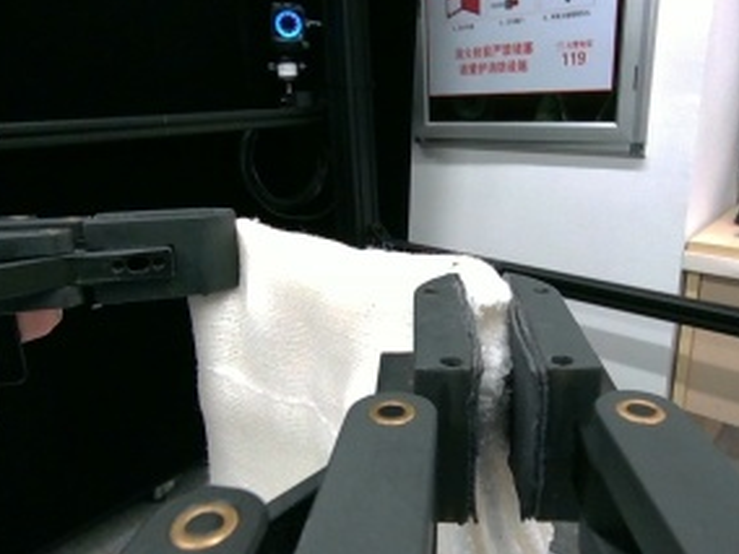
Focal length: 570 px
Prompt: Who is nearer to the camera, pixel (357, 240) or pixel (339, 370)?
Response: pixel (339, 370)

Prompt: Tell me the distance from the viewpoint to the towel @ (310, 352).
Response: approx. 16.6cm

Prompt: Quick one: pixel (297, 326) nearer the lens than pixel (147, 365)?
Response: yes

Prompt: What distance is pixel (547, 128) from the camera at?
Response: approx. 126.2cm

